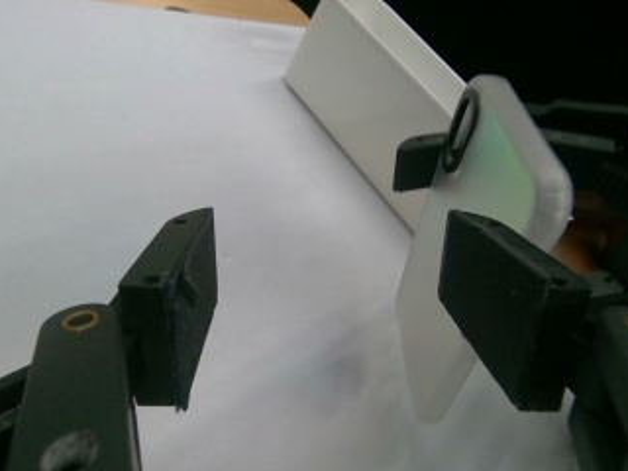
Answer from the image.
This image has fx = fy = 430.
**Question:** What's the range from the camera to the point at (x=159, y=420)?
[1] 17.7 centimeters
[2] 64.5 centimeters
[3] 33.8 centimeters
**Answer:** [1] 17.7 centimeters

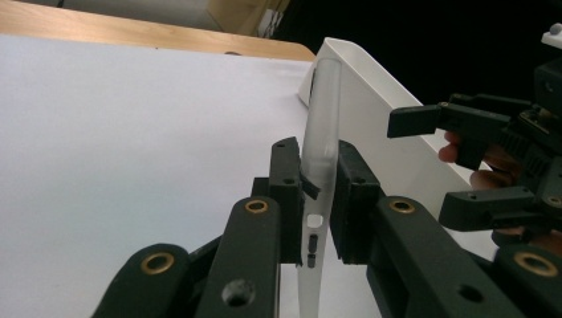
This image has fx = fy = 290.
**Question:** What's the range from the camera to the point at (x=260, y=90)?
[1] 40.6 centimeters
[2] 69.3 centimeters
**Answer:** [1] 40.6 centimeters

